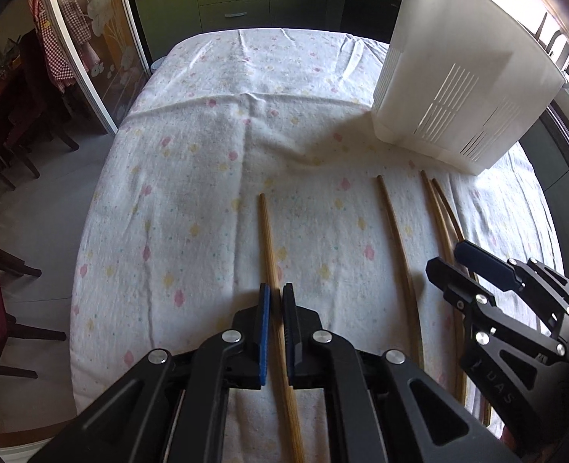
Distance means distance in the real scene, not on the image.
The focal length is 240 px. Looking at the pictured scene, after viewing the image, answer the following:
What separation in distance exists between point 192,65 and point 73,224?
3.900ft

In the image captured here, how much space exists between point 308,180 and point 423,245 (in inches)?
3.68

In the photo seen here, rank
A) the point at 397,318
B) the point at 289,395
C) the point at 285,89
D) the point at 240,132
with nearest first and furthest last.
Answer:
the point at 289,395 → the point at 397,318 → the point at 240,132 → the point at 285,89

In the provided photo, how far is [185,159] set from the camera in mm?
161

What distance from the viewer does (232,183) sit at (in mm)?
154

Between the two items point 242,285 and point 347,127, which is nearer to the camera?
point 242,285

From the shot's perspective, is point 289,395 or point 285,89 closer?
point 289,395

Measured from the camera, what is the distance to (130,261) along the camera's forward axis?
12.9cm

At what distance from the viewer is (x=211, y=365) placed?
6.0 centimetres

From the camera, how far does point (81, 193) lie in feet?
3.035

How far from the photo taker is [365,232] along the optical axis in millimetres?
147

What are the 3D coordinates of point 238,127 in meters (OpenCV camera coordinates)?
(-0.036, -0.085, 0.175)

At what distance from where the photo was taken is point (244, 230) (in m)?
0.142

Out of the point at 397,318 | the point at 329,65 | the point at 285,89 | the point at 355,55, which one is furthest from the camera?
the point at 355,55

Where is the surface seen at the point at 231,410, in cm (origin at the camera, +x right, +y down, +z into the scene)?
(-2.8, 10.0, 10.0)

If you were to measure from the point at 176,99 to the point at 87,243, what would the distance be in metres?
0.160

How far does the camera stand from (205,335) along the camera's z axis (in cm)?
11.7

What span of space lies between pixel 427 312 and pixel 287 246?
0.104 metres

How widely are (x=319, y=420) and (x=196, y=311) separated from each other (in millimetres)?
96

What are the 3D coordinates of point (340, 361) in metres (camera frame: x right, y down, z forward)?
(0.018, 0.040, 0.064)

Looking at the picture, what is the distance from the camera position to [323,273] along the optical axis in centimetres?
13.4

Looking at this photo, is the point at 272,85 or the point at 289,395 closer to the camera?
the point at 289,395

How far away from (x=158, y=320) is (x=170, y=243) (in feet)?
0.160
